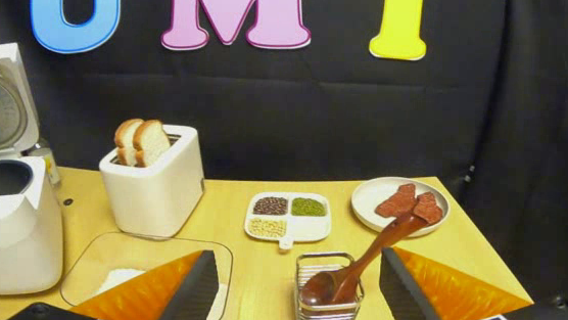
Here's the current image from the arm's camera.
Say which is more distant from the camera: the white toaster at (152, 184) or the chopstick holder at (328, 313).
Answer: white toaster
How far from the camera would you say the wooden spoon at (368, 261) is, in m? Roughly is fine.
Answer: 0.34
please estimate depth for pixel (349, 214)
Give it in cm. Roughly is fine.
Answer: 63
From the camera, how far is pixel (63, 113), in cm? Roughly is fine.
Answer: 75
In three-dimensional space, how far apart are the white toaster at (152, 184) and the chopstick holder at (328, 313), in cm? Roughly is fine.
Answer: 34
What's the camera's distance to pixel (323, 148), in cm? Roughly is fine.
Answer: 84
